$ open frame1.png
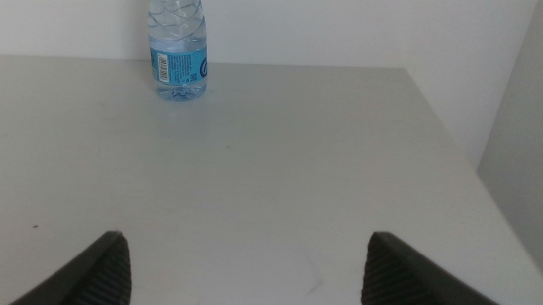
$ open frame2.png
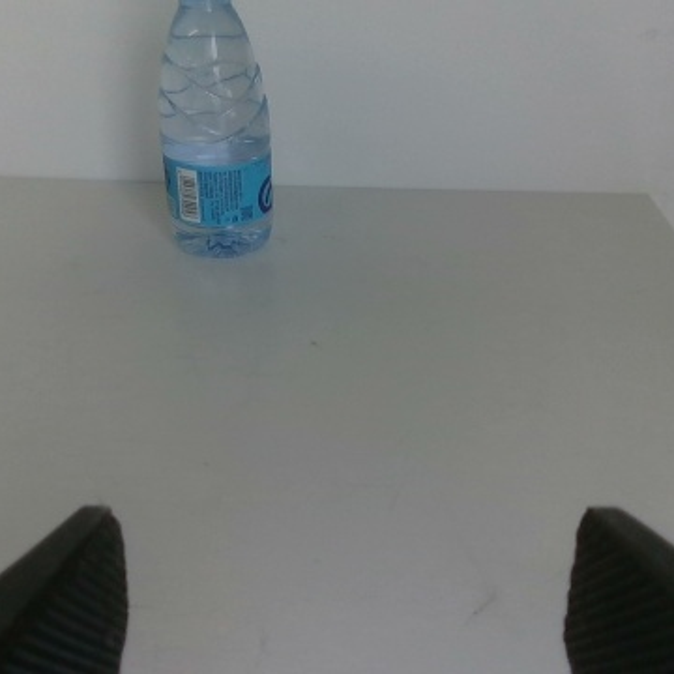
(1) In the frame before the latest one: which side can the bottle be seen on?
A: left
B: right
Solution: A
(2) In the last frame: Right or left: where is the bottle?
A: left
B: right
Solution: A
